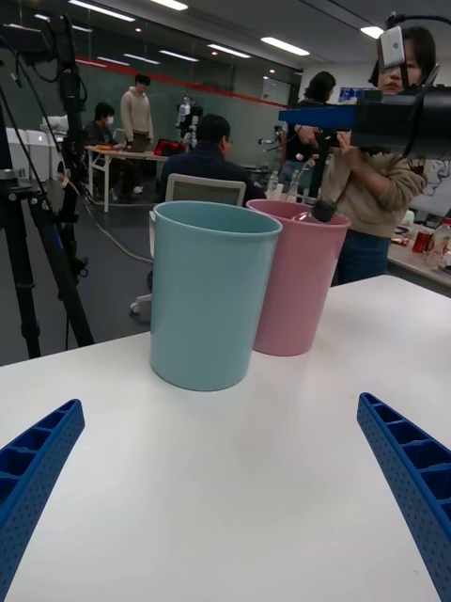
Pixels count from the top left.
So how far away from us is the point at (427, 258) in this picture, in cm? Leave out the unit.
160.8
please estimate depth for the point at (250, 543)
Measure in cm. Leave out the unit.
30.7
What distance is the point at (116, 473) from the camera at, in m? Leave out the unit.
0.346
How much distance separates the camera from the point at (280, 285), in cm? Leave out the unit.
53.2
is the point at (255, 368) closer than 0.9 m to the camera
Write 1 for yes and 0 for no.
1
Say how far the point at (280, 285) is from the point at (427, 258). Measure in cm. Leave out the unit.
136.0
